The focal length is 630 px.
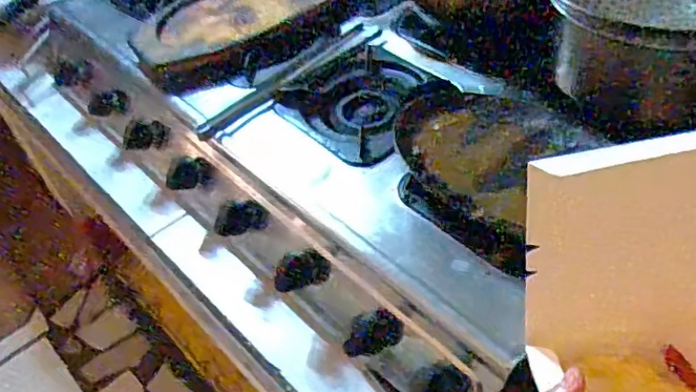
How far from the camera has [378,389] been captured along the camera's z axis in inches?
23.53

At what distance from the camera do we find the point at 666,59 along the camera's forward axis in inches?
26.36

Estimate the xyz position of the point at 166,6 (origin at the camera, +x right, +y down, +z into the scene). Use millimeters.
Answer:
(-263, -274, 914)

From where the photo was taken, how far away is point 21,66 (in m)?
1.114

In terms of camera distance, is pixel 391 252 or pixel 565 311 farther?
pixel 391 252

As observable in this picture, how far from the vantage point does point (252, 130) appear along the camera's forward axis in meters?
0.749

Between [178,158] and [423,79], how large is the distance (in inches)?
12.63

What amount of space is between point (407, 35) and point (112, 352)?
1.076 m

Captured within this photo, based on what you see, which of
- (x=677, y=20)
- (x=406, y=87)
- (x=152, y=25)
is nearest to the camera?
(x=677, y=20)

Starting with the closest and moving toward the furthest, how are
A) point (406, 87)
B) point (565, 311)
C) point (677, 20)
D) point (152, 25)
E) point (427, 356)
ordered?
point (565, 311) → point (427, 356) → point (677, 20) → point (406, 87) → point (152, 25)

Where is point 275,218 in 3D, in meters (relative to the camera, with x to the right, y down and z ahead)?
(-0.080, 0.024, 0.694)

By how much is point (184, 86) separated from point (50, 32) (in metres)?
0.409

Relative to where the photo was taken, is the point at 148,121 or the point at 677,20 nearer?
the point at 677,20

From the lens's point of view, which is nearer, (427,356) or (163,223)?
(427,356)

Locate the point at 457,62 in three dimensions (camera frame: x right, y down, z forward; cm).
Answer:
(14.1, -17.2, 81.3)

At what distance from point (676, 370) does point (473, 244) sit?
0.687 ft

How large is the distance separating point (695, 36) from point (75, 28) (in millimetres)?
801

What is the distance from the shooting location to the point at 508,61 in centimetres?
76.0

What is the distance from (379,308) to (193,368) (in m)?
0.994

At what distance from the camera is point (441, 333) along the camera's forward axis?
56.5 cm

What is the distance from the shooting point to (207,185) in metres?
0.769

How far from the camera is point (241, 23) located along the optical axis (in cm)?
85.1

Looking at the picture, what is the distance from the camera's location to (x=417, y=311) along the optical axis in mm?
585
